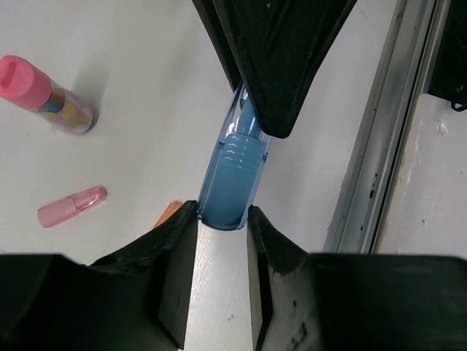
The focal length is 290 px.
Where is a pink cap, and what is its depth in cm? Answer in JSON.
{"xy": [71, 207], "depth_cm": 35.7}
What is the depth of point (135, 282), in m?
0.057
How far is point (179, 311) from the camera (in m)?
0.102
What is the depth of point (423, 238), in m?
0.364
